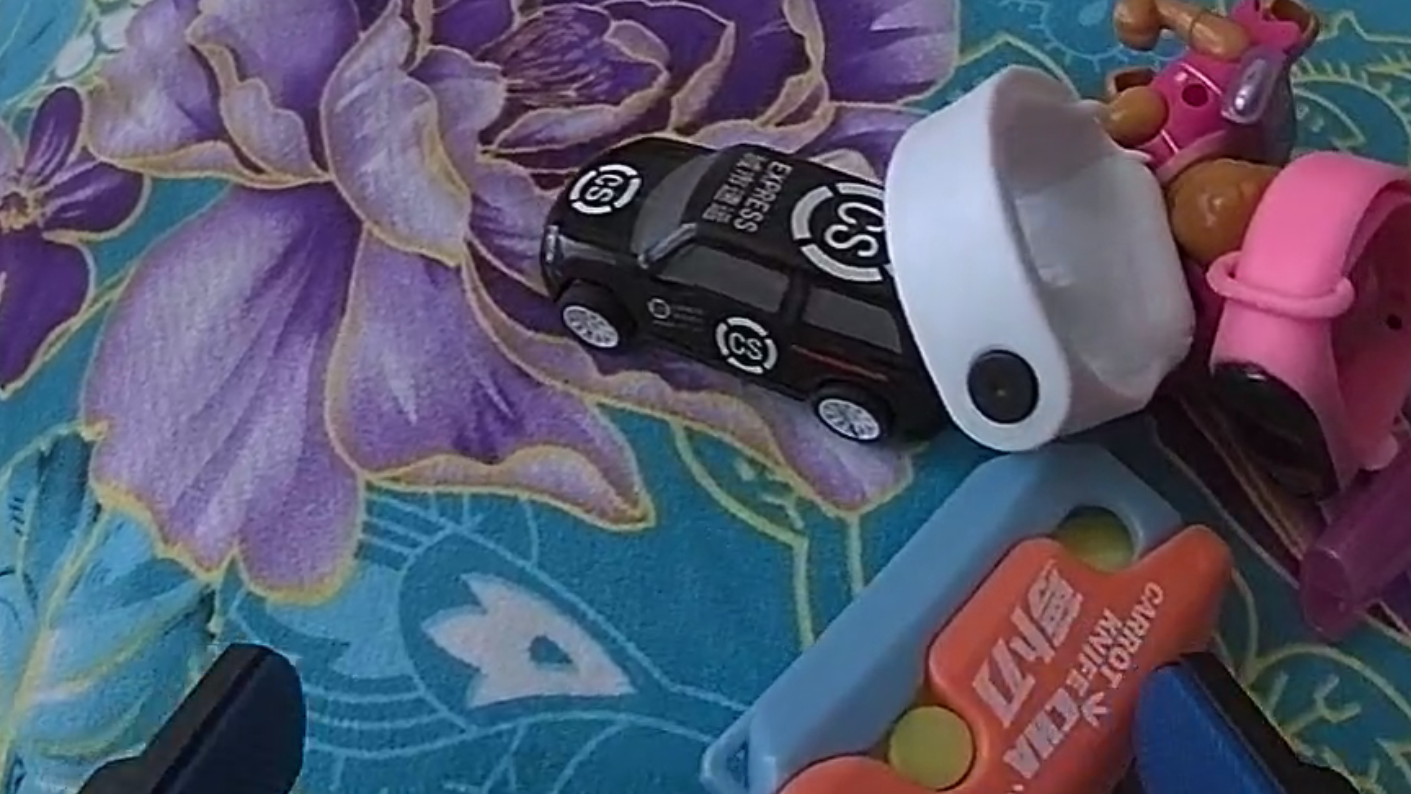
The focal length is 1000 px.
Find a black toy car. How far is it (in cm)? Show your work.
Location: (743, 258)
Edge pixels: (727, 371), (802, 159)
Apparent size = sqrt((802 - 727)^2 + (371 - 159)^2) = 225 px
Actual size: about 3.4 cm
Depth = focal length * actual size / apparent size = 1000 * 3.4 / 225 = 15.1 cm
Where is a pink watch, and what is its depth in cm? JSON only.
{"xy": [1325, 294], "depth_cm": 11.0}
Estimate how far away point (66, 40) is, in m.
0.205
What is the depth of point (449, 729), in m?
0.127
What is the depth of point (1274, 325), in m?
0.115
